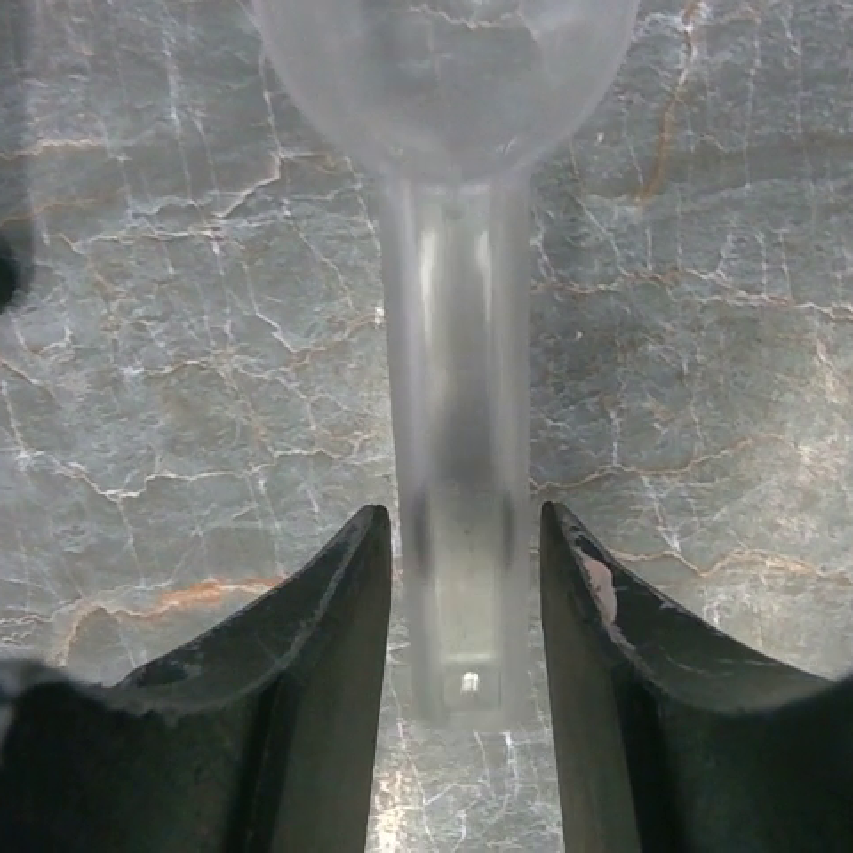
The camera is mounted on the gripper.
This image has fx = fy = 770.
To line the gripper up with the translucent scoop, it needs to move 0.1 inches to the left.
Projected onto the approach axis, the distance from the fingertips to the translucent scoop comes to 2.7 inches.
